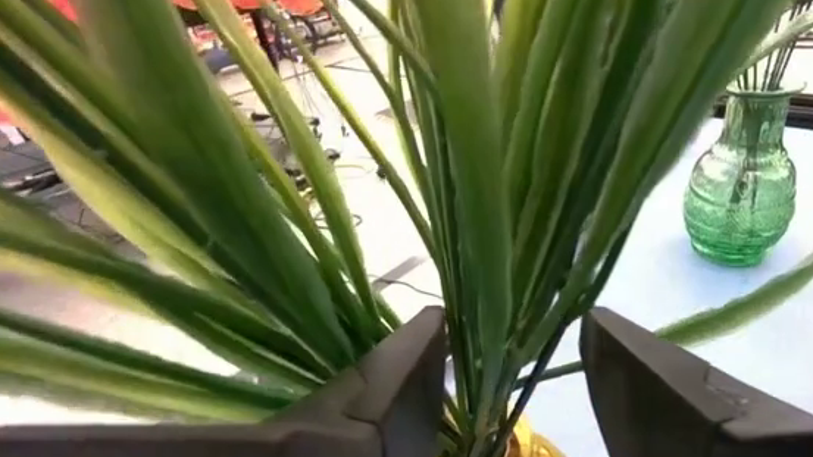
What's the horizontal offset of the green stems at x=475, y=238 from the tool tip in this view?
Left: 9 millimeters
